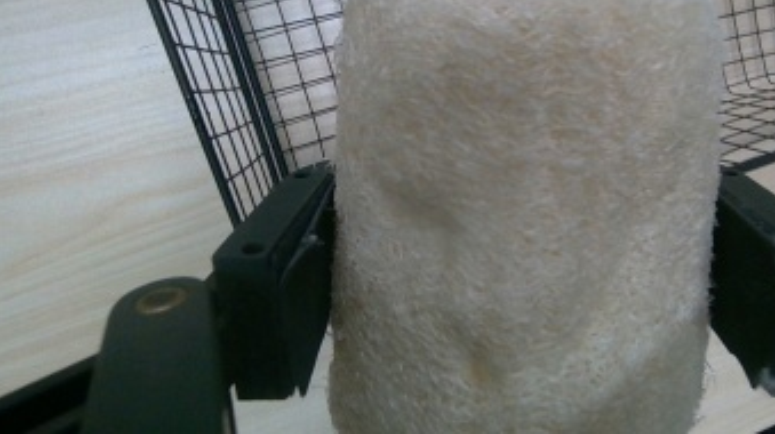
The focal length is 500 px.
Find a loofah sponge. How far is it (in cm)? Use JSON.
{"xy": [531, 58], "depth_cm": 6.4}
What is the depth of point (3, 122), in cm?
19.1
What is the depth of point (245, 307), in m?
0.07
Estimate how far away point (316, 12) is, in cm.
21.2
